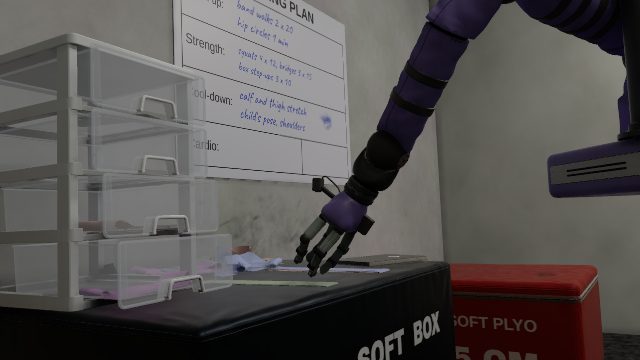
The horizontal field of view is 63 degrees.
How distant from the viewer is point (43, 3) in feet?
4.21

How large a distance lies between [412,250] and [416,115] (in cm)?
234.9

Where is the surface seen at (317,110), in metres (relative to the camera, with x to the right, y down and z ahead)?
(-0.011, -0.308, 2.303)

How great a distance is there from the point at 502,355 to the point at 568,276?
42.1cm

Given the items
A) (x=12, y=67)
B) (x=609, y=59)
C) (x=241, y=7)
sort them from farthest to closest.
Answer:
1. (x=609, y=59)
2. (x=241, y=7)
3. (x=12, y=67)

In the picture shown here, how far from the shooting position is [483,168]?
341.3cm

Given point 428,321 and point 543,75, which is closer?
point 428,321

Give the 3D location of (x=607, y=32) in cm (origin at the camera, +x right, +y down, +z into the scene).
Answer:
(45.4, -23.3, 82.2)

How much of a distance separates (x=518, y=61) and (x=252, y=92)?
2104 mm

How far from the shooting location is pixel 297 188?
2140 mm

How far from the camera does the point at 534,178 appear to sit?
324.0 centimetres

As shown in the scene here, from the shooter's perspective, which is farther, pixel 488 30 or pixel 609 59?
pixel 488 30

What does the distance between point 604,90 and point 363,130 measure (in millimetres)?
1518

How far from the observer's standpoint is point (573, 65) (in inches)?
123.89

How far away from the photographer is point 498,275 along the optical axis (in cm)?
221.3

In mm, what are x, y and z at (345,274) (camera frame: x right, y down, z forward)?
(55, 203, 1119)

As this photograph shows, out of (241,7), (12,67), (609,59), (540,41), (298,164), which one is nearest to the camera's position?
(12,67)

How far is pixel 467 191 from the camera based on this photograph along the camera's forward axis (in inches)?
136.37

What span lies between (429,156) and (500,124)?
19.43 inches

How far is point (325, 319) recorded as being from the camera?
32.87 inches

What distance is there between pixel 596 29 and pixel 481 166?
268.1 centimetres

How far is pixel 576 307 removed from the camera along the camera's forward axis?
187.3 centimetres
